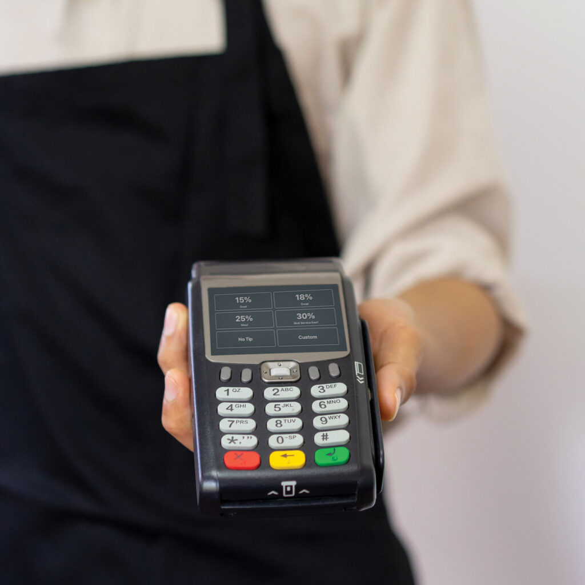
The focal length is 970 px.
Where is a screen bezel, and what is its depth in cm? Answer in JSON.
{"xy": [269, 283], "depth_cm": 50.6}
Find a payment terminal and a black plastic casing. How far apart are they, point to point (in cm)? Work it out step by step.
Payment terminal: at (281, 389), depth ≈ 47.6 cm
Black plastic casing: at (267, 479), depth ≈ 44.4 cm
Gap across the image ≈ 3.8 cm
Depth gap = 47.6 − 44.4 = 3.2 cm
Total distance = √(gap across the image² + depth gap²) = √(3.8² + 3.2²) = 5.0 cm
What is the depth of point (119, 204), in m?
0.647
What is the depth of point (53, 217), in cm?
64.5
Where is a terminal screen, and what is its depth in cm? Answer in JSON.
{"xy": [275, 319], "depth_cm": 50.0}
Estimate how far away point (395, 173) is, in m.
0.649
